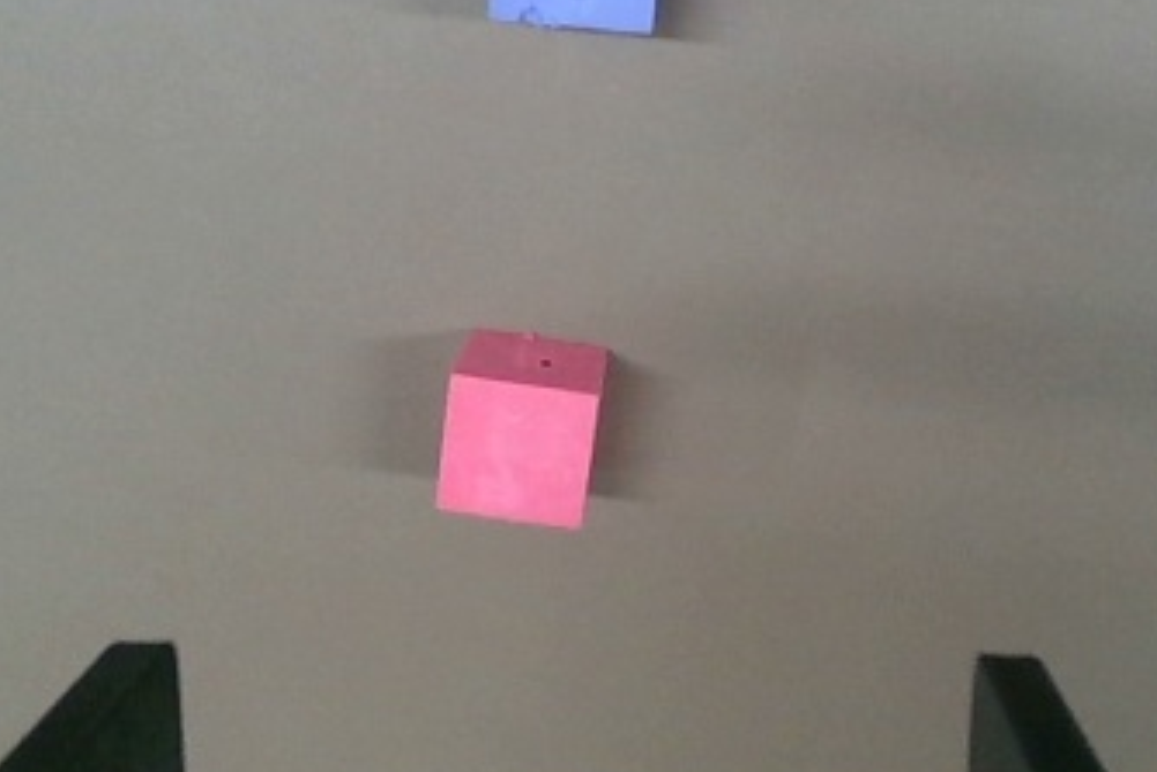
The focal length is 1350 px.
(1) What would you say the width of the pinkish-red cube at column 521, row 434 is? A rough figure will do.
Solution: ~6 centimeters
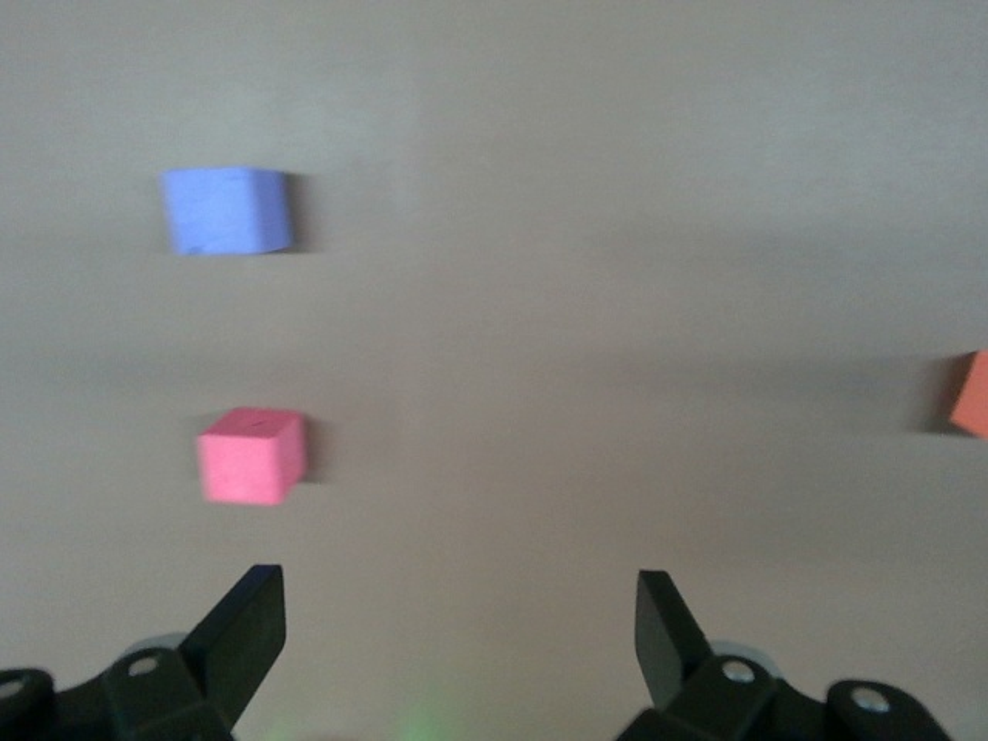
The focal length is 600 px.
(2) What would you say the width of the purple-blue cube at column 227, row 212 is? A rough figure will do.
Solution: ~6 centimeters
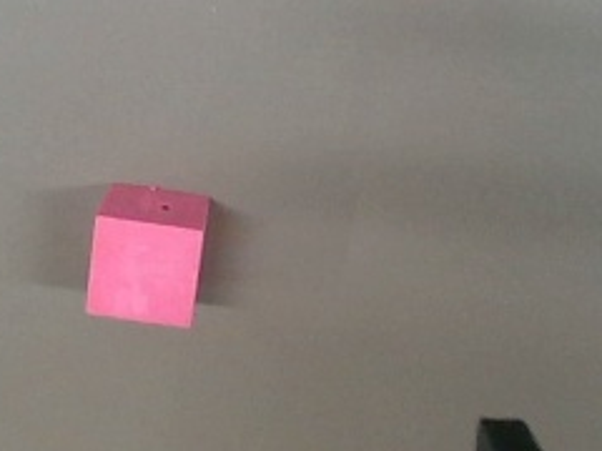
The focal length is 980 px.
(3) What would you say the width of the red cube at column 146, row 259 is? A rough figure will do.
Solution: ~6 centimeters
